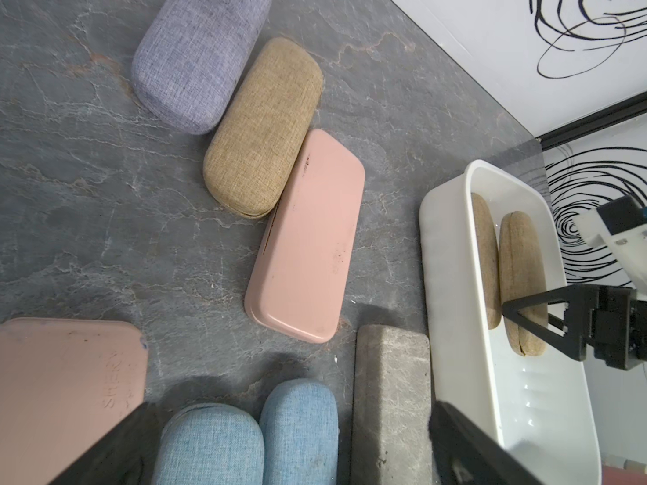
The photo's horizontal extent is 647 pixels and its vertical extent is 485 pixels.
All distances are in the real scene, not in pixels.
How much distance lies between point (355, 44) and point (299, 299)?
0.310 metres

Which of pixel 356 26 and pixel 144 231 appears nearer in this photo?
pixel 144 231

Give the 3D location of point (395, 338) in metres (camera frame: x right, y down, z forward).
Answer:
(0.060, 0.077, 0.259)

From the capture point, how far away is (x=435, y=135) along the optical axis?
44.6 centimetres

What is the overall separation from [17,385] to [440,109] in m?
0.531

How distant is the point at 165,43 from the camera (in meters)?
0.178

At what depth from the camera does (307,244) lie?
22.3 centimetres

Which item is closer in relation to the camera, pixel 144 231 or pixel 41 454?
pixel 41 454

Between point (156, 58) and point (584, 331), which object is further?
point (584, 331)

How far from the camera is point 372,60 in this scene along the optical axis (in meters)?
0.381

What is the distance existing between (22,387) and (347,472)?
22.9 cm

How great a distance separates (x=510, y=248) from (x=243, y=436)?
360 mm

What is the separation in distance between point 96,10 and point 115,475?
255 mm

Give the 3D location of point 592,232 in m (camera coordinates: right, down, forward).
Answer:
(0.266, -0.009, 0.321)

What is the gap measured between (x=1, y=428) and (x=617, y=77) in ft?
3.115

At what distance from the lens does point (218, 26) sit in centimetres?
20.0

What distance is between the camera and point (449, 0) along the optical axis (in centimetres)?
49.0

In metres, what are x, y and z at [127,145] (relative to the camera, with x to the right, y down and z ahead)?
(-0.129, -0.060, 0.184)

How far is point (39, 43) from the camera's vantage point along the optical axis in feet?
0.535

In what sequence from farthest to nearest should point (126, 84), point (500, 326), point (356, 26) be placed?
point (500, 326)
point (356, 26)
point (126, 84)

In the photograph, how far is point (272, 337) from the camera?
223 mm

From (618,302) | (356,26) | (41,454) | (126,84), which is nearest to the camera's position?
(41,454)

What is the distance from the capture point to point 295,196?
226 millimetres
